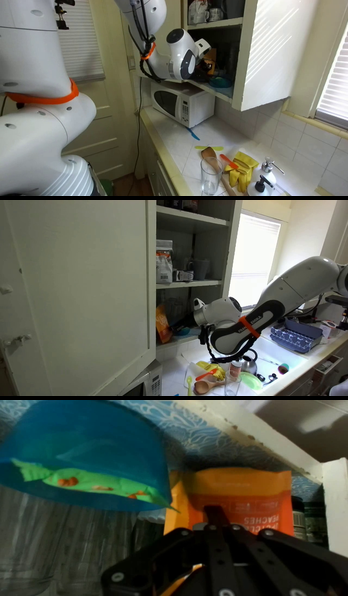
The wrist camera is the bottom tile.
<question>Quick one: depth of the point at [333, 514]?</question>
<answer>about 19.9 centimetres</answer>
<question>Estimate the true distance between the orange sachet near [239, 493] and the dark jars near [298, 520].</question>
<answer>about 14.1 centimetres</answer>
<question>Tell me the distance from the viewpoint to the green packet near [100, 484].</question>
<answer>about 10.1 centimetres</answer>
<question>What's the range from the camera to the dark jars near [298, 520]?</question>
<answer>about 25.7 centimetres</answer>
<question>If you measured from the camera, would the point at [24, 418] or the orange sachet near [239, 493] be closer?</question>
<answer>the point at [24, 418]</answer>
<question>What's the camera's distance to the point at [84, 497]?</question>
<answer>about 18.1 centimetres</answer>
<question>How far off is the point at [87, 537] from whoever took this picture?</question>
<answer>about 28.5 centimetres</answer>
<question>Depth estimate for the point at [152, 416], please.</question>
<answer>about 12.7 centimetres</answer>
